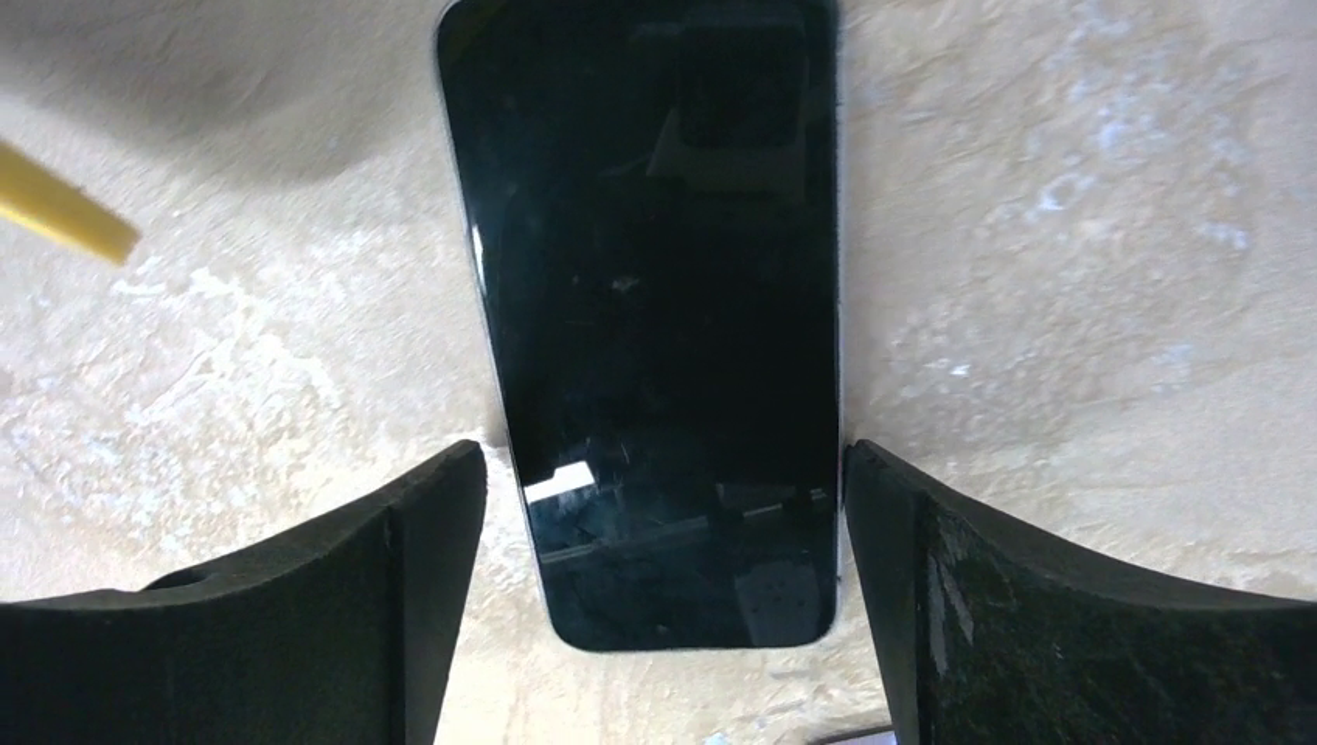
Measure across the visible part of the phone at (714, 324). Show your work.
Real span ≈ 7.2 cm
Edges: (488, 326), (838, 324)
Span in the image = √((838 − 488)² + (326 − 324)²) = 350 px
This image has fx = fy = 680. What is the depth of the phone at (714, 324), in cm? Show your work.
Depth = focal length × real span / span in the image = 680 × 7.2 / 350 = 14.0 cm
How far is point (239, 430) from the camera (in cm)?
16.1
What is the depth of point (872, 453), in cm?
13.4
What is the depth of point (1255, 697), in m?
0.049
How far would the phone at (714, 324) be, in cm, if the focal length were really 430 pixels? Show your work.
Depth = focal length × real span / span in the image = 430 × 7.2 / 350 = 8.8 cm
